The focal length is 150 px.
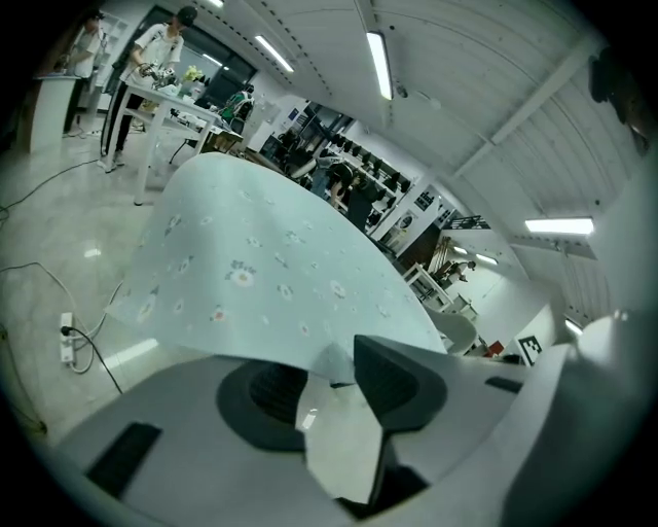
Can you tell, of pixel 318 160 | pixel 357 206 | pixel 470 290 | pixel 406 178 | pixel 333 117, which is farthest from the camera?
pixel 333 117

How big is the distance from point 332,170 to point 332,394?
246.3cm

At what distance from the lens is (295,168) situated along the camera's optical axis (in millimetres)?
3453

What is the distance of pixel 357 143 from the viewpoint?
272.2cm

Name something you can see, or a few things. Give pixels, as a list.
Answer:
- tablecloth (258,268)

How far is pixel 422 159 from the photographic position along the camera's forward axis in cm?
279.1

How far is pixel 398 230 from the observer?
5177 millimetres

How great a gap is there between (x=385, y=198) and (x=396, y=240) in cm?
277.8

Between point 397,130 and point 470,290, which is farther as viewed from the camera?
point 470,290

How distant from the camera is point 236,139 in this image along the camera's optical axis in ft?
5.003

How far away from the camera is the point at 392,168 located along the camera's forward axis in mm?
2618

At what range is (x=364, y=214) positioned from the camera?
1.516m

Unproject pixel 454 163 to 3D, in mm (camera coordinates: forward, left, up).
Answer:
(2343, -2617, 2046)

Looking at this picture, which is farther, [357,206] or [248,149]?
[248,149]

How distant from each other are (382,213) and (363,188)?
5.907 ft

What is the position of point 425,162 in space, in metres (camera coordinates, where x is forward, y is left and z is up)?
(2.780, -2.162, 2.235)

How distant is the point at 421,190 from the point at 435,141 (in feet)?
3.614

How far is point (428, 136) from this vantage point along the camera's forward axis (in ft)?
7.513
